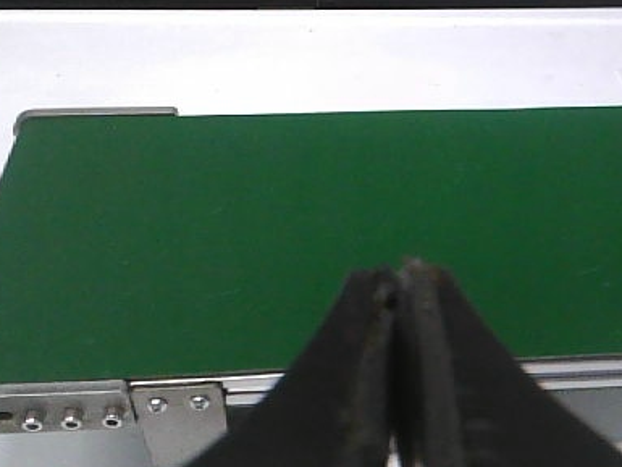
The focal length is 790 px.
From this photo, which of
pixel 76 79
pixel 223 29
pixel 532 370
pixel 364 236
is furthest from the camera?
pixel 223 29

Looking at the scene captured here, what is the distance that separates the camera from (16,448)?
37.3 cm

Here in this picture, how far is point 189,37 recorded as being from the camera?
0.56 metres

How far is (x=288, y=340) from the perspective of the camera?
1.055 ft

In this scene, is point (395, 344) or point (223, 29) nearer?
point (395, 344)

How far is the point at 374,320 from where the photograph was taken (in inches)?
3.81

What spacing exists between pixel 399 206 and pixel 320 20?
0.26m

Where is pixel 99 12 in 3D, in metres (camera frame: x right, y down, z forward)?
(-0.154, -0.162, 0.585)

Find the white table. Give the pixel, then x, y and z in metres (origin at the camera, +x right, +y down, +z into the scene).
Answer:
[359, 54], at (0.034, -0.126, 0.549)

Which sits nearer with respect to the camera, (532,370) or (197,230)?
(532,370)

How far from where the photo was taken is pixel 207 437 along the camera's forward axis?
1.103ft

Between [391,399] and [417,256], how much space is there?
0.25 meters

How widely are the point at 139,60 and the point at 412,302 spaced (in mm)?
483

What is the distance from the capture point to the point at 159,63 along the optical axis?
1.785 feet

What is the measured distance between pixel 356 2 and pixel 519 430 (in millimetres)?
550

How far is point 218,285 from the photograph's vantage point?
34.0 centimetres

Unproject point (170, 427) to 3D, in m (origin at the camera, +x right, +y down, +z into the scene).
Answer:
(-0.054, 0.075, 0.331)

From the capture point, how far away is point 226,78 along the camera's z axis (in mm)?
534
